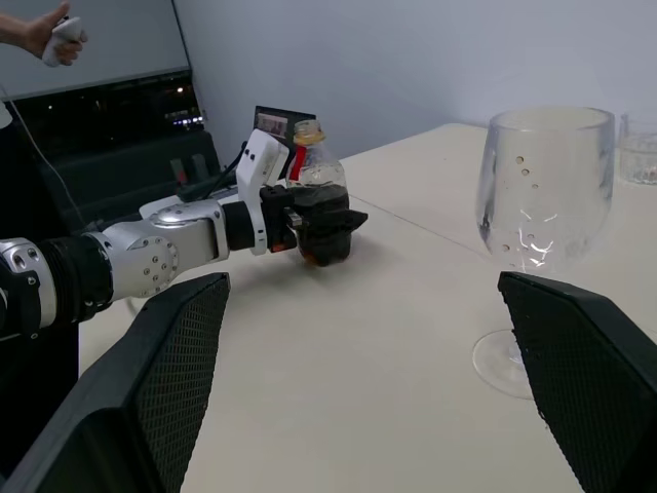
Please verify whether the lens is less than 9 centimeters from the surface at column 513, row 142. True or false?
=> false
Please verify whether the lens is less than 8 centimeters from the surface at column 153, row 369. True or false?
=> true
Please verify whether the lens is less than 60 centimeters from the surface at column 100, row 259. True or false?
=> true
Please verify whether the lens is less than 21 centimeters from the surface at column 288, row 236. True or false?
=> false
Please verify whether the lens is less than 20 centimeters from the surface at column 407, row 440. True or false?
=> false
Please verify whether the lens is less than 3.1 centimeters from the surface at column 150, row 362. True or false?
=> false
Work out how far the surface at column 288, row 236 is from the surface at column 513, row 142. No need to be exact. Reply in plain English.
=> Close to 25 centimeters.
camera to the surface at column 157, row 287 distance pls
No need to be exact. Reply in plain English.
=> Approximately 35 centimeters.
